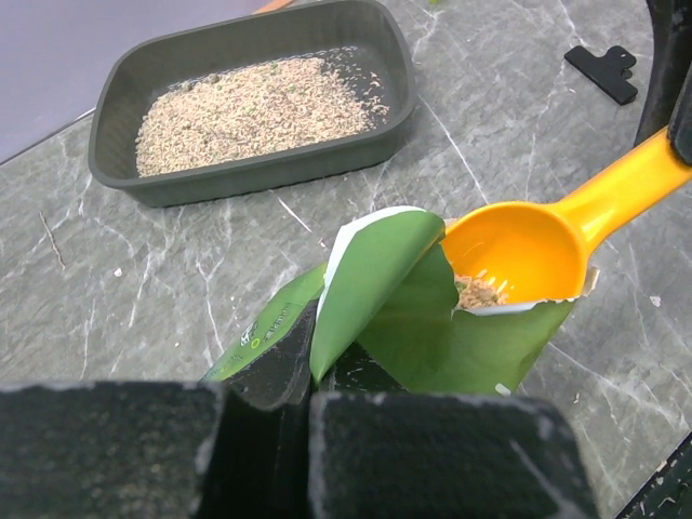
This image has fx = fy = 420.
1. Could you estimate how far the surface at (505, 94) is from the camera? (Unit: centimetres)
49.1 centimeters
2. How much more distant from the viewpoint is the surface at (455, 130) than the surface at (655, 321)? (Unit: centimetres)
13.4 centimeters
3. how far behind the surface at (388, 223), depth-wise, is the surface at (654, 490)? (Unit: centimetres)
17.8 centimeters
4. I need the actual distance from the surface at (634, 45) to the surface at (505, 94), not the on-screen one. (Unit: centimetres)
17.4 centimeters
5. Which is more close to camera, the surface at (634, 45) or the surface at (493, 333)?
The surface at (493, 333)
